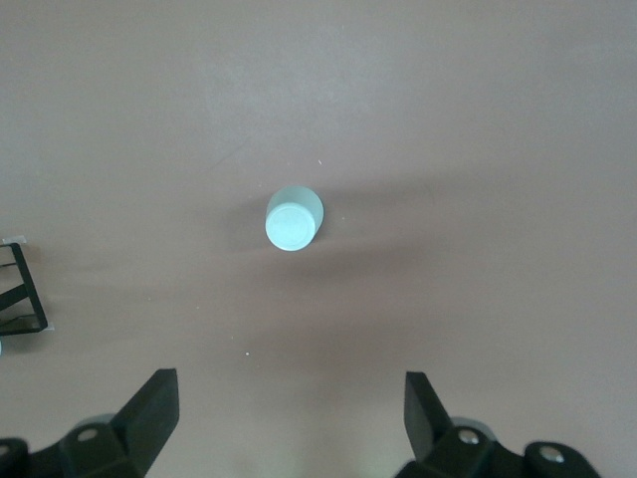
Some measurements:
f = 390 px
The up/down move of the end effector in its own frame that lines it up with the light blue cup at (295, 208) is 0.064 meters up.
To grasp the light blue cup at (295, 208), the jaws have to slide left.
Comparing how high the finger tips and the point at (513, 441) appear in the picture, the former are higher.
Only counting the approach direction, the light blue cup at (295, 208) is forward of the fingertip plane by 0.273 meters.
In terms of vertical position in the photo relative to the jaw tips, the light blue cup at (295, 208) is further up.
